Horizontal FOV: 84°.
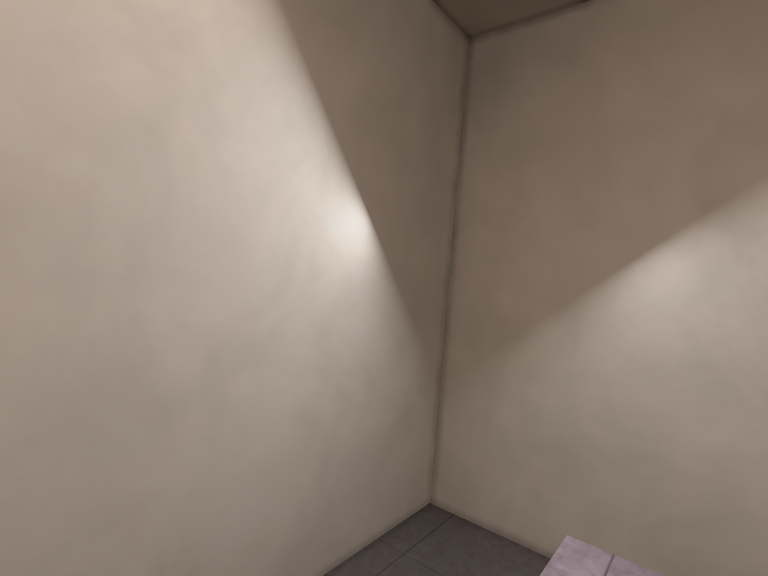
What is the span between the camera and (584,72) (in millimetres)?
1899

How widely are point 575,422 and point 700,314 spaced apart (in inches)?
26.01

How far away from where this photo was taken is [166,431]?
3.826 ft

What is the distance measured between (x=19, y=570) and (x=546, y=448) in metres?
1.849

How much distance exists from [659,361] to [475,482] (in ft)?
3.437

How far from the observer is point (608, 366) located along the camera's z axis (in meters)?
1.804

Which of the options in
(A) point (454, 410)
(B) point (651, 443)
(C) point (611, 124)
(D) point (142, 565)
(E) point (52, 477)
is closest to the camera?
(E) point (52, 477)

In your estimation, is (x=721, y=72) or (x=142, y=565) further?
(x=721, y=72)

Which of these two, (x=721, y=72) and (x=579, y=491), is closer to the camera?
(x=721, y=72)

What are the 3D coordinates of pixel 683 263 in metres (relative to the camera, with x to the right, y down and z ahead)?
(1.160, -0.095, 1.653)

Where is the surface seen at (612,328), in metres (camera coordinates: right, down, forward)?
(0.963, 0.171, 1.799)

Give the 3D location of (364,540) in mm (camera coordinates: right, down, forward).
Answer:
(-87, 1121, 1896)

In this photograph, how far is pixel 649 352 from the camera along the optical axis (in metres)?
1.714

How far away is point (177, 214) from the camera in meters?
1.144

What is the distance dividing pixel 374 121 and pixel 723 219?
1.371 metres

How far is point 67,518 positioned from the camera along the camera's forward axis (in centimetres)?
100.0

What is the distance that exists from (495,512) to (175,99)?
2164 millimetres

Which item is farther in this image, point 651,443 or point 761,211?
point 651,443

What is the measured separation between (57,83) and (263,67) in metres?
0.566

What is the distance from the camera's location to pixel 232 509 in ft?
4.429

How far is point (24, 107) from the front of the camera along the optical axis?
88.3cm

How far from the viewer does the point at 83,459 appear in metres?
1.016

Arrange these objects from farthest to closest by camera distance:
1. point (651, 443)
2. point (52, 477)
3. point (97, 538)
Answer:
point (651, 443), point (97, 538), point (52, 477)
